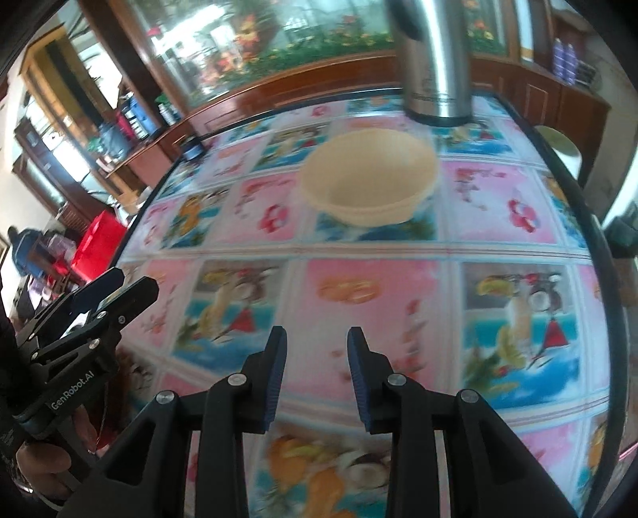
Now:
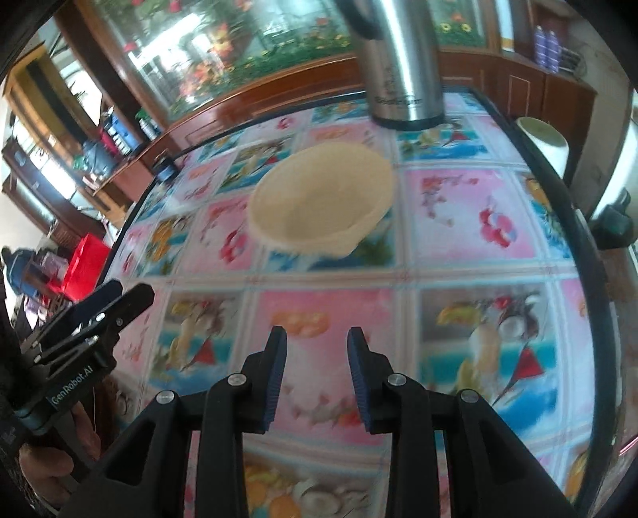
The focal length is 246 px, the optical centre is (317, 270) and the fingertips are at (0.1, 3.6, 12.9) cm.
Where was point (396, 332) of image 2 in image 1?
[442, 298]
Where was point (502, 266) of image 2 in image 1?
[529, 248]
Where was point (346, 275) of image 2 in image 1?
[393, 246]
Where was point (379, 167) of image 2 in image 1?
[424, 154]
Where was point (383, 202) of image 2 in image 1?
[427, 184]
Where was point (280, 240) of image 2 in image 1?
[326, 212]
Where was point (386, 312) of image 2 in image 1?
[432, 280]
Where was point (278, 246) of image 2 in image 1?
[325, 218]
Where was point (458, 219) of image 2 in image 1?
[490, 205]
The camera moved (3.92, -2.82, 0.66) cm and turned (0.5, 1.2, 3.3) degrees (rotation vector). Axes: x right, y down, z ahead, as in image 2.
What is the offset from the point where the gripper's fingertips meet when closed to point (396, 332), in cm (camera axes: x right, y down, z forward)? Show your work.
Match in image 1: (442, 298)
Lens distortion: too large to triangulate
Estimated depth ≈ 17.7 cm
Right of the camera ≈ 6.1 cm
Down from the camera ≈ 4.7 cm
From the fingertips = (right, down, depth) − fingertips = (6.1, 4.7, 17.7) − (0.1, 3.6, 12.9) = (6.0, 1.1, 4.8) cm
Would closing now pinch that exact spot? no
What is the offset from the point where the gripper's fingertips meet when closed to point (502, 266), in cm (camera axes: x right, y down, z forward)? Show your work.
Match in image 1: (529, 248)
Lens distortion: too large to triangulate
Estimated depth ≈ 16.9 cm
Right of the camera ≈ 16.0 cm
Down from the camera ≈ -0.3 cm
From the fingertips = (right, down, depth) − fingertips = (16.0, -0.3, 16.9) − (0.1, 3.6, 12.9) = (15.9, -3.9, 4.0) cm
Would closing now pinch that exact spot? no
